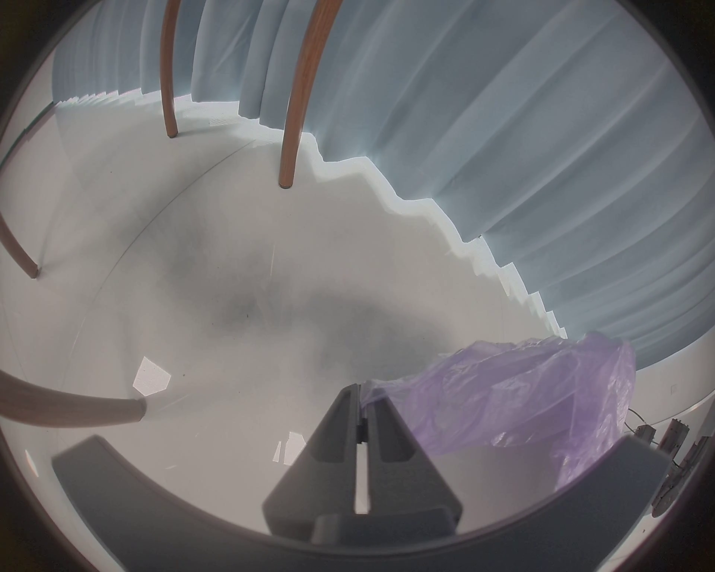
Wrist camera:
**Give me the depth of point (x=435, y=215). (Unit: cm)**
48.8 cm

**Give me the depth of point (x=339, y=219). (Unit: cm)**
34.7 cm

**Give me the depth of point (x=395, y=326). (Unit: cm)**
31.0 cm

